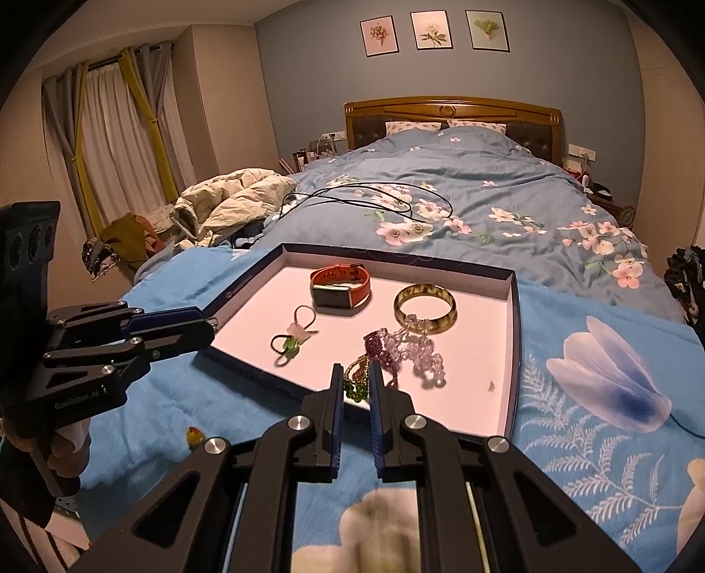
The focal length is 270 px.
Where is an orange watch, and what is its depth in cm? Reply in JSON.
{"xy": [326, 289], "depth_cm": 27.0}
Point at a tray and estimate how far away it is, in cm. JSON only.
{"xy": [480, 351], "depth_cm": 21.2}
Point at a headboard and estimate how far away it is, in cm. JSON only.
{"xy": [534, 128], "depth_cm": 133.6}
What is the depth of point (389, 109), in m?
1.799
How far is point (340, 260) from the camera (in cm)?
33.2
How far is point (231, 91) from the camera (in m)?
1.783
